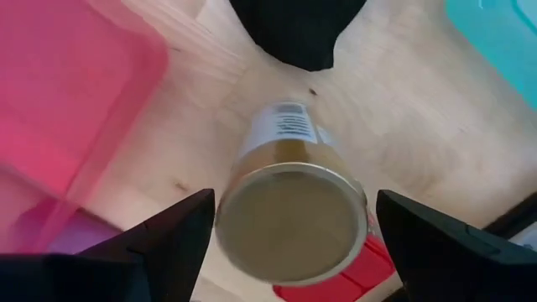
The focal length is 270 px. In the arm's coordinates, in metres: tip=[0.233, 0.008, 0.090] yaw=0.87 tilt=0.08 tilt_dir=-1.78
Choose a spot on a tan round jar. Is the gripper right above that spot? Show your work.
Tan round jar: at (289, 220)
Where the gripper would land: (296, 198)
Offset right in the picture ~ -0.002 m
Offset up in the picture ~ -0.003 m
Picture right, in the arm's axes = (cos(yaw), sin(yaw)) = (cos(0.87), sin(0.87)) = (0.645, 0.764)
Picture up, in the arm's axes = (-sin(yaw), cos(yaw)) = (-0.764, 0.645)
Move = offset right * picture right + offset up * picture up = -0.002 * (0.645, 0.764) + (-0.003) * (-0.764, 0.645) = (0.001, -0.003) m
New position = tip + move = (0.233, 0.008) + (0.001, -0.003) = (0.234, 0.005) m
Length of the move = sqrt(0.001**2 + (-0.003)**2) = 0.003 m
Lined up (within 0.02 m)? 0.003 < 0.02, so yes
